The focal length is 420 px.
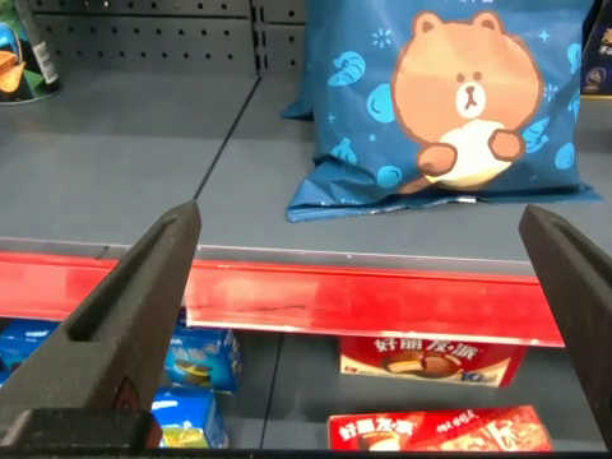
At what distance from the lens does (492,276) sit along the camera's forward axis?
0.710 ft

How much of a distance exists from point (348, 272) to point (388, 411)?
380 millimetres

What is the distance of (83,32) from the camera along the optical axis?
421mm

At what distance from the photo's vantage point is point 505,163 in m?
0.221

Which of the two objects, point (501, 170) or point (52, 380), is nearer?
point (52, 380)

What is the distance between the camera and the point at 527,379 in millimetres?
551

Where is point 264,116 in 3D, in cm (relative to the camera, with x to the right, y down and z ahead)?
(-3.4, -9.4, 35.0)

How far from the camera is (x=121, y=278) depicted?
91 millimetres

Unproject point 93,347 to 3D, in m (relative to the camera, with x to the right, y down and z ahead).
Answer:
(-0.037, 0.021, 0.075)

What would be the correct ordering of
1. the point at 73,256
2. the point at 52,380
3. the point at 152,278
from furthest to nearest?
the point at 73,256
the point at 152,278
the point at 52,380

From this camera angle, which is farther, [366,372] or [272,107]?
[366,372]

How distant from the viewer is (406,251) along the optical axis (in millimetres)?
223

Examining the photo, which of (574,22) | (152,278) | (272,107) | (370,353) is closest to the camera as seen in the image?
(152,278)

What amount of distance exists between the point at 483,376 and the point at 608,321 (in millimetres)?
528

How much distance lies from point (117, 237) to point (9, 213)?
79 mm

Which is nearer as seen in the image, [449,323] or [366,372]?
[449,323]

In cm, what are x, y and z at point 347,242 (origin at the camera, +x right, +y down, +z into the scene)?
(2.3, 0.7, 22.9)

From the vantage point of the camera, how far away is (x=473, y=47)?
0.205 m

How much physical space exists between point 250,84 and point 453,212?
0.246 meters

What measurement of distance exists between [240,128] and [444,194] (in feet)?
0.565

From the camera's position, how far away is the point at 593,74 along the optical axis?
361 mm

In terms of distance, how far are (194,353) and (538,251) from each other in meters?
0.479

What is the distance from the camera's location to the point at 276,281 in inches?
9.01
